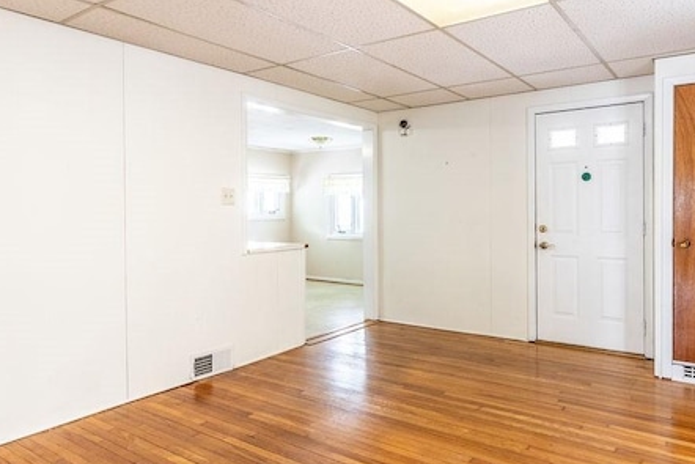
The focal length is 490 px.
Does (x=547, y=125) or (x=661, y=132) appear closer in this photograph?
(x=661, y=132)

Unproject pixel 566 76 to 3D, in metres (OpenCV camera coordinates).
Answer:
(1.84, -1.31, 3.96)

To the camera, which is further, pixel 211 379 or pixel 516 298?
pixel 516 298

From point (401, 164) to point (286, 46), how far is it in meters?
2.44

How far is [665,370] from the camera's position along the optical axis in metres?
3.55

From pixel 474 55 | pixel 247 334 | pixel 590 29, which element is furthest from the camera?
pixel 247 334

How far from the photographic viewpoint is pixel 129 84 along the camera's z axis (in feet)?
11.0

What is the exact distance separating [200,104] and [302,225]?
580 centimetres

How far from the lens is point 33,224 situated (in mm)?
2966

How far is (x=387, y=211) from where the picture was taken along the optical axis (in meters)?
5.61

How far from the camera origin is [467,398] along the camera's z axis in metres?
3.32

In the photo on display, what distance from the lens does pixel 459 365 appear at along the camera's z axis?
4031 millimetres

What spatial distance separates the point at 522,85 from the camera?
430 cm

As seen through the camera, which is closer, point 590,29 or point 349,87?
point 590,29

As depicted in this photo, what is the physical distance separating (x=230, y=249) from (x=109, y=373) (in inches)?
47.1

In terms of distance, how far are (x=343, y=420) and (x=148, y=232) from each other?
1.82 metres

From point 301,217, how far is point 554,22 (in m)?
7.12

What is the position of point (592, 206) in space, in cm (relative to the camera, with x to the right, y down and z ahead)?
(221, -23, 429)

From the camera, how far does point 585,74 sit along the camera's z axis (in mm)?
3909

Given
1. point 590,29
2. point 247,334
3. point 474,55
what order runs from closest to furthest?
point 590,29 → point 474,55 → point 247,334

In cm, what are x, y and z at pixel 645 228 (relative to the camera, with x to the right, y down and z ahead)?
(252, -3, 401)

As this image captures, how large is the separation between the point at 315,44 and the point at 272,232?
637 centimetres

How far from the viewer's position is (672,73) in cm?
339
